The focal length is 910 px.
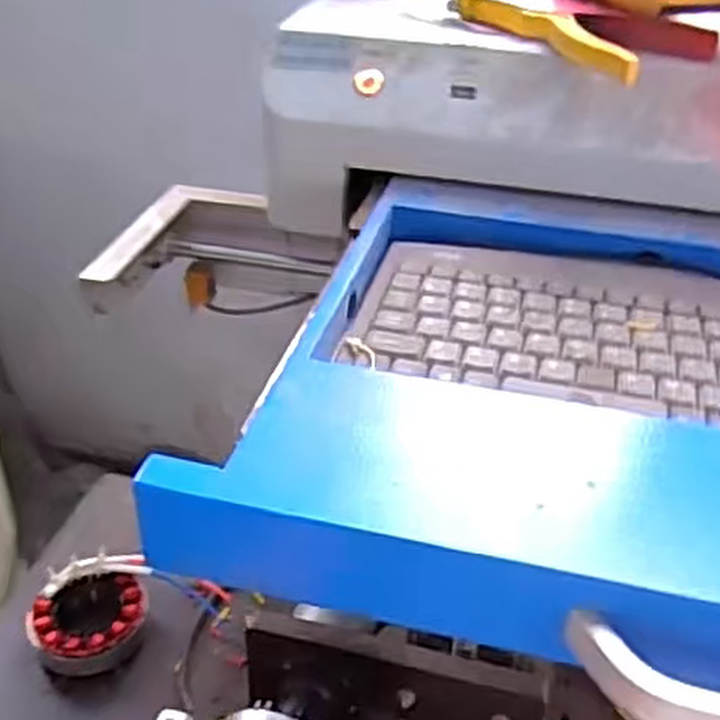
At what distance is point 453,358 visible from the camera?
45.6cm

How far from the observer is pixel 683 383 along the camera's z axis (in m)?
0.440

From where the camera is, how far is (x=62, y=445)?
2218 millimetres

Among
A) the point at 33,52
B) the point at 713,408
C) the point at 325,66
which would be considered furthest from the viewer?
the point at 33,52

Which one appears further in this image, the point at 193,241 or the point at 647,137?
the point at 193,241

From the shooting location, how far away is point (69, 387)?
2183 millimetres

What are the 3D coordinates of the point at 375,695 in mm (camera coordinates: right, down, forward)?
(10, 213, 588)

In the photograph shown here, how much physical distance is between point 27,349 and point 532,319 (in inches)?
72.46

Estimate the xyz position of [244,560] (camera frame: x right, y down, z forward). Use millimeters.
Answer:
(-44, 77, 354)

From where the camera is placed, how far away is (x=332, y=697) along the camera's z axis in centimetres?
59.1

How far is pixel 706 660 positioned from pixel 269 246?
466 millimetres

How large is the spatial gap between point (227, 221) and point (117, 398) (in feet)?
5.293

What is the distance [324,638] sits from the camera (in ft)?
1.926

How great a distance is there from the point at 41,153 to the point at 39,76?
16.7 cm

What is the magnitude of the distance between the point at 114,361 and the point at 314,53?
5.622ft

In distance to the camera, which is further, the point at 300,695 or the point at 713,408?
the point at 300,695

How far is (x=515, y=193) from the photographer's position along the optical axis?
1.855ft

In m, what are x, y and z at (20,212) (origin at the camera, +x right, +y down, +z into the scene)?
(-0.725, -0.317, 1.946)

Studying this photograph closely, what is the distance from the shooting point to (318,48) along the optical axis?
0.581m

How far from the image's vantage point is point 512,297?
0.496 meters

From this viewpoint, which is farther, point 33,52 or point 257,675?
point 33,52

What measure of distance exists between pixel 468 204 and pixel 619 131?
99 mm

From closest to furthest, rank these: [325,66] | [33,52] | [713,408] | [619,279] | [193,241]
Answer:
[713,408], [619,279], [325,66], [193,241], [33,52]
